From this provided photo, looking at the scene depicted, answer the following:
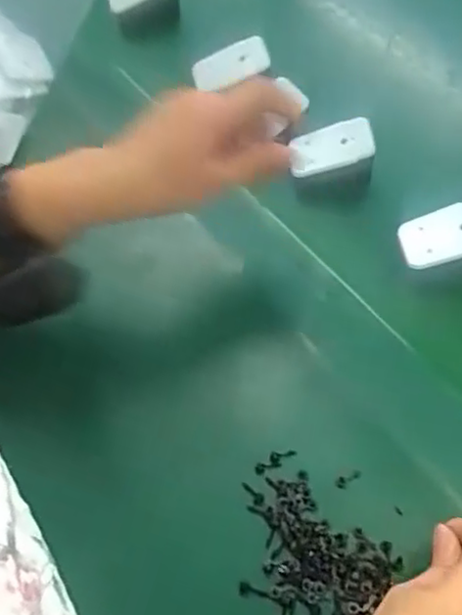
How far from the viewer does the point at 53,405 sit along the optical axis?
0.45 metres

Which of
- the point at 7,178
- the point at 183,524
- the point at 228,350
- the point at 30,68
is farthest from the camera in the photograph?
the point at 30,68

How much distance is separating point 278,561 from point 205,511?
55 mm

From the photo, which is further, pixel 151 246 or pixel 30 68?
pixel 30 68

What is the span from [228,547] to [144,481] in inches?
2.68

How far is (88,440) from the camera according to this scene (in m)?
0.45

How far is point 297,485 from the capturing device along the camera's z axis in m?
0.43

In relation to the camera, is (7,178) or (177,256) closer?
(7,178)

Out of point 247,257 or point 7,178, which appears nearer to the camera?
point 7,178

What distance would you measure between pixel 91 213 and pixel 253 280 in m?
0.14

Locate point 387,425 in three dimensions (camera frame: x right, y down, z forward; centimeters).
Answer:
(10.3, 7.8, 44.3)

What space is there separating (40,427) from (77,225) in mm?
139

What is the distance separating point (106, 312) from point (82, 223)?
103mm

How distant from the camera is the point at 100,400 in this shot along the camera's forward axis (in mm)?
459

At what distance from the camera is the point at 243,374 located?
1.532 ft

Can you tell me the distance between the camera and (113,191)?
393mm

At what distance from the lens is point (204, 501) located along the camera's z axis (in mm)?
431

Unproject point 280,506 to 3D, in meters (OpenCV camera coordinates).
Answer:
(0.031, 0.124, 0.422)

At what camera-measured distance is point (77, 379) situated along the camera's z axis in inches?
18.20

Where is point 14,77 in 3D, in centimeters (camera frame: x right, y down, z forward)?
(-18.1, -19.2, 56.3)

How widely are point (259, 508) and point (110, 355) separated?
147 millimetres

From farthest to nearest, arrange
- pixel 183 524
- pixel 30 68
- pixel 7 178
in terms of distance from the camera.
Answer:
pixel 30 68 → pixel 183 524 → pixel 7 178

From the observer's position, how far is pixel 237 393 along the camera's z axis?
0.46 m
